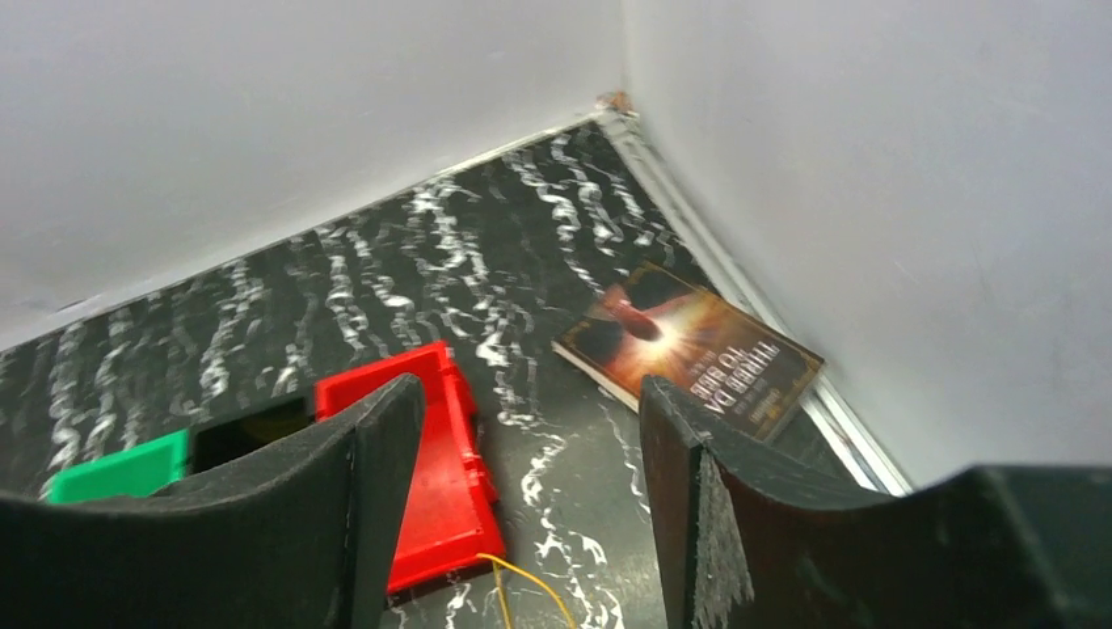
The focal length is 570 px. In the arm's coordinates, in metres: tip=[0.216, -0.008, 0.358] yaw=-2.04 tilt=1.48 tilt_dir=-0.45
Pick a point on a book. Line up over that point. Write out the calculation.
Book: pixel (658, 328)
Spot straight below the gripper: (629, 600)
Gap right in the image ≈ 0.048 m
Gap up in the image ≈ 0.236 m
Image right, in the arm's axes = (cos(yaw), sin(yaw)) = (cos(-2.04), sin(-2.04)) = (-0.452, -0.892)
Image up, in the arm's axes = (-sin(yaw), cos(yaw)) = (0.892, -0.452)
Move = gap right · image right + gap up · image up = 0.048 · (-0.452, -0.892) + 0.236 · (0.892, -0.452) = (0.189, -0.149) m
Goal = tip + move = (0.216, -0.008) + (0.189, -0.149) = (0.405, -0.157) m
Length of the move = √(0.189² + (-0.149)²) = 0.241 m
Lined up before moving (within 0.02 m)? 0.241 ≥ 0.02, so no
